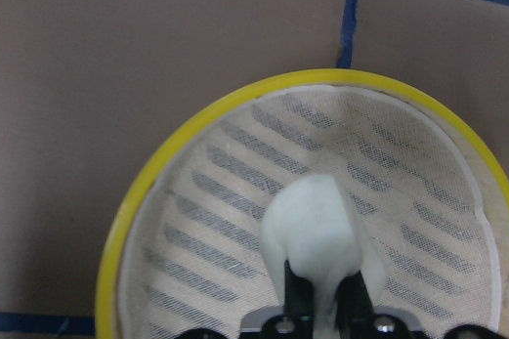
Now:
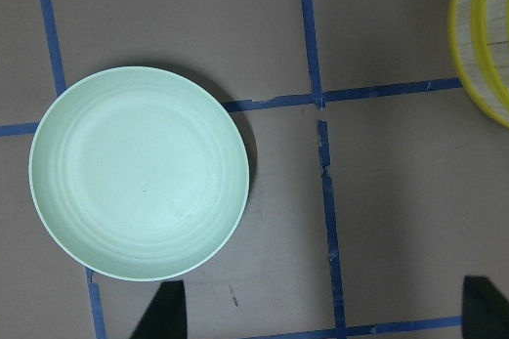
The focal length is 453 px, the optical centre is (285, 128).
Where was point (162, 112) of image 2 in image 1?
out of view
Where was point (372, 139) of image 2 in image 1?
out of view
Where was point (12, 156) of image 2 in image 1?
out of view
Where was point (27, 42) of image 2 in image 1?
out of view
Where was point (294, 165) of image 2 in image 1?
out of view
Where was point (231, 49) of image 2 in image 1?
out of view
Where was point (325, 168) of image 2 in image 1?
out of view
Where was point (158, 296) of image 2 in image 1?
on the gripper
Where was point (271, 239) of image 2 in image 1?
out of view
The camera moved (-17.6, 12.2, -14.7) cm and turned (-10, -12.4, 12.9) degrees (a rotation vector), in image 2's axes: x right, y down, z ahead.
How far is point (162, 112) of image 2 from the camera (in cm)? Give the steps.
Same point in image 1: out of view, so can't triangulate
Estimated depth ≈ 43.0 cm
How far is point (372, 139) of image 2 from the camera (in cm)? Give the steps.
Same point in image 1: out of view, so can't triangulate
Estimated depth ≈ 43.9 cm
